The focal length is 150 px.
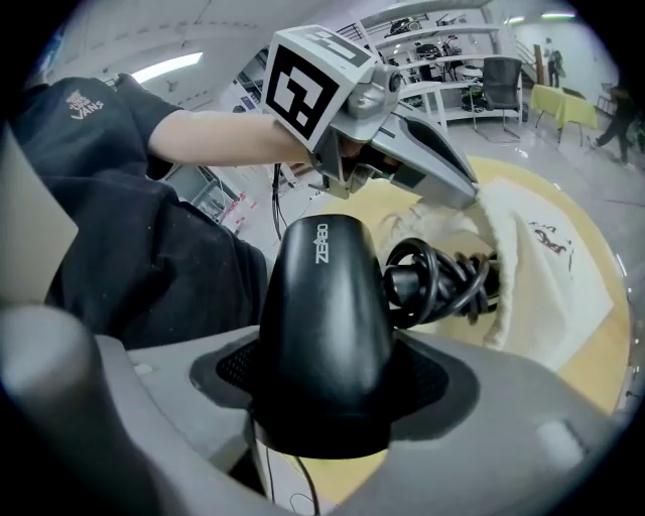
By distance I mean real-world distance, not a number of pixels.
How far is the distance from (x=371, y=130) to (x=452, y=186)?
0.268 ft

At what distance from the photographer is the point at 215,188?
284.2cm

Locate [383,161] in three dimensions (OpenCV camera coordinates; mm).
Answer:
(52, -81, 119)

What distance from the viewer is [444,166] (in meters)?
0.103

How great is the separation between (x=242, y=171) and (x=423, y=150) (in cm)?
362.6

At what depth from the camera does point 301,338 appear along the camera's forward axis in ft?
0.284

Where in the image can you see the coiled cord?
[443, 274]

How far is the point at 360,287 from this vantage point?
0.317ft

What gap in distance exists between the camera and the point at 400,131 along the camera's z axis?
10.2 cm

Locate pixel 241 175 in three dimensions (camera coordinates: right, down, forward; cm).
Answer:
(-177.7, -164.0, 280.2)

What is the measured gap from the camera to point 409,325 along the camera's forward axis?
103 millimetres

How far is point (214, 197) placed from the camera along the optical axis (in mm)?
2891

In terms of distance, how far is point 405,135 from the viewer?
0.102 metres

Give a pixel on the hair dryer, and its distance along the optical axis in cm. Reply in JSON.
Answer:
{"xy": [325, 303], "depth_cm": 9.3}
